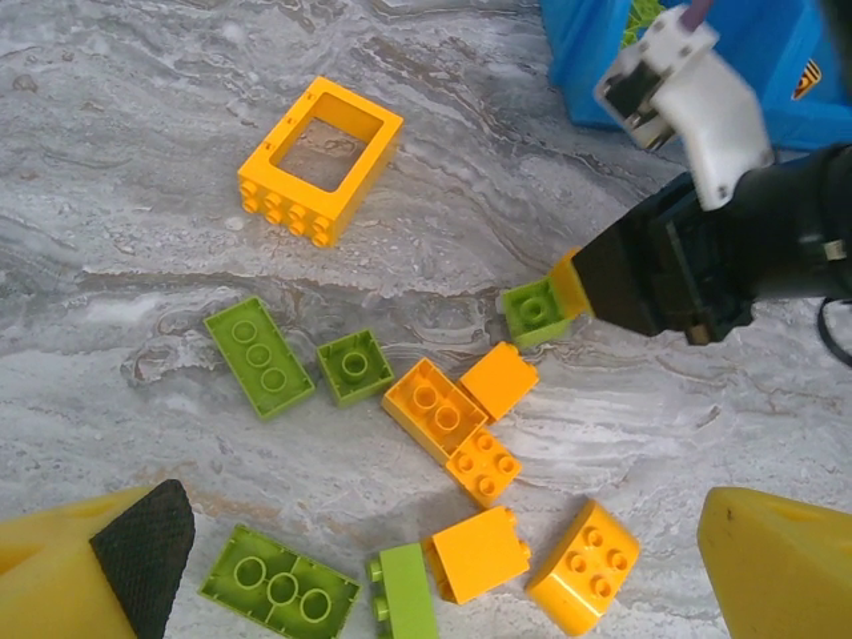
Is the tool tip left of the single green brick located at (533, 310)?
Yes.
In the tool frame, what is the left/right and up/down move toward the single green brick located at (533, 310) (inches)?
2 inches to the right and 2 inches down.
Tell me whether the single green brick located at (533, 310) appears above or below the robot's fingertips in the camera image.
Above.
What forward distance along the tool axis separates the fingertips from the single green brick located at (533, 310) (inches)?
9 inches.
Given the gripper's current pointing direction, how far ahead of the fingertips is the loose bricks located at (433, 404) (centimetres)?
16 centimetres.
